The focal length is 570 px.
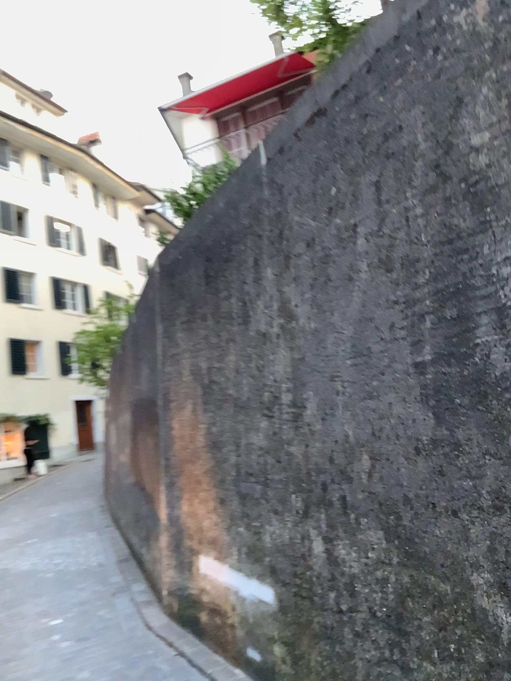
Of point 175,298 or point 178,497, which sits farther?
point 175,298

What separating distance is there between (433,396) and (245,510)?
1.49 metres

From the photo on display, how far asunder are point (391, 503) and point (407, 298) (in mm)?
771

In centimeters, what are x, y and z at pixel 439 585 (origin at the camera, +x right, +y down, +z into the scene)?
(62, 85, 193)

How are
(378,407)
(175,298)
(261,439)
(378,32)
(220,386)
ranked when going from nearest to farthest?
(378,407)
(378,32)
(261,439)
(220,386)
(175,298)

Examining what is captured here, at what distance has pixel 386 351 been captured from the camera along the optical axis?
223cm

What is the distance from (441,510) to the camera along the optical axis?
195 cm

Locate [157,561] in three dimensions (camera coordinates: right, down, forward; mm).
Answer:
(-745, 1749, 4387)

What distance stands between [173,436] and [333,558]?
189 cm

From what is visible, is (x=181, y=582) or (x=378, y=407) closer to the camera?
(x=378, y=407)

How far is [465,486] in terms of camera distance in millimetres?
1871

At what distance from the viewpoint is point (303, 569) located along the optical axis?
2.61m

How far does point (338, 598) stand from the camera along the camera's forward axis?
7.79 ft

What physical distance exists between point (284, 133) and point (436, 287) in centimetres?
137

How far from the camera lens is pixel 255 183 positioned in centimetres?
322

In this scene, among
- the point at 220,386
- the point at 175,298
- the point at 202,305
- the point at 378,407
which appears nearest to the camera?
the point at 378,407

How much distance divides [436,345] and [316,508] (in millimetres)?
975

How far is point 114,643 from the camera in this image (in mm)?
3777

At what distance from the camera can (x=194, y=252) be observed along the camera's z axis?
3932 millimetres

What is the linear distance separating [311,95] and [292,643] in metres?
2.56

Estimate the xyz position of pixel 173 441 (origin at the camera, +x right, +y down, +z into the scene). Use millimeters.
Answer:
(-576, 769, 4059)

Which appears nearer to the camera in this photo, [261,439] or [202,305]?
[261,439]

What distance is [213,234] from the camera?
3.66 metres
